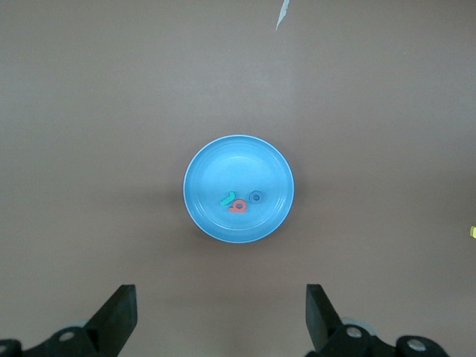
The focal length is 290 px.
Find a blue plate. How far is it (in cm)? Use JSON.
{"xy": [239, 184], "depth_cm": 53.0}
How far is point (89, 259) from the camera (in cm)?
55.0
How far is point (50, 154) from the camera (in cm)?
51.4
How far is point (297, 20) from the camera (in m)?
0.490
